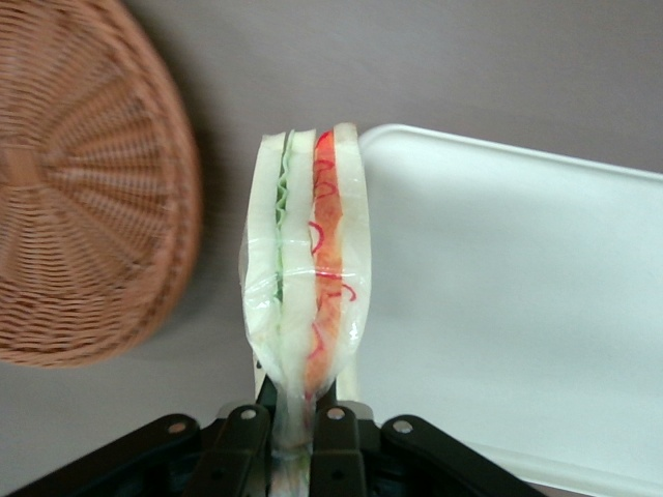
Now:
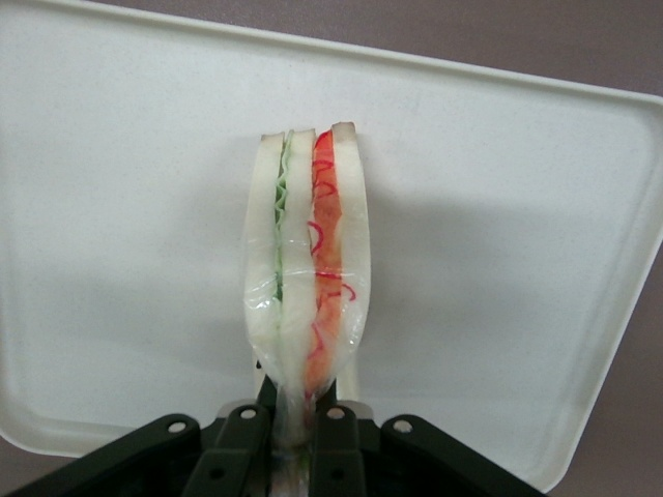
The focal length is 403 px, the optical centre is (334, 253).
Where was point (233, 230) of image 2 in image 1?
[521, 292]
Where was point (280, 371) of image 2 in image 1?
moved
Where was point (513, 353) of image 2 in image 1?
out of view
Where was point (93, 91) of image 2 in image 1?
[443, 189]
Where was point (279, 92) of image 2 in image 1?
[585, 198]
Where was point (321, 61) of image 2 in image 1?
[625, 178]
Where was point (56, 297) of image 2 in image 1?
[371, 329]
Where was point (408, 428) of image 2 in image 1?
on the gripper
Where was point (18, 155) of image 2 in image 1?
[375, 230]
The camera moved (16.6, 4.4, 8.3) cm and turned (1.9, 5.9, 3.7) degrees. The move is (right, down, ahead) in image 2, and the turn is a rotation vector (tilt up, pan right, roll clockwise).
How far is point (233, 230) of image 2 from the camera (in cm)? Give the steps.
In image 1: (521, 292)
Lens distortion: small
Without the rotation = (521, 292) rotated by (-1.9, -5.9, -3.7) degrees = (476, 293)
Disparity in x = 476 - 233 = 243 px
Pixels from centre = 476 - 334 = 142 px
Depth = (focal length · move right - pixels from centre · move ahead) / disparity = (403 · 16.6 - 142 · 8.3) / 243 = (6689.8 - 1178.6) / 243 = 5511.2 / 243 = 22.7 cm
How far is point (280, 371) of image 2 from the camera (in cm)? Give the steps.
In image 1: it moved, so can't triangulate
Estimated depth ≈ 14.0 cm
